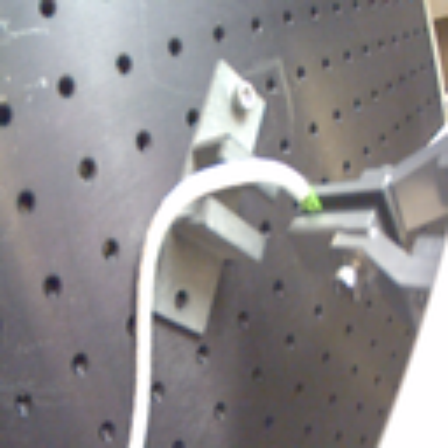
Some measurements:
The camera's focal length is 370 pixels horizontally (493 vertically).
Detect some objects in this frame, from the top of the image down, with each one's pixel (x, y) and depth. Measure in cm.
silver screw: [243, 96], 16.5 cm
gray metal bracket: [211, 232], 13.5 cm

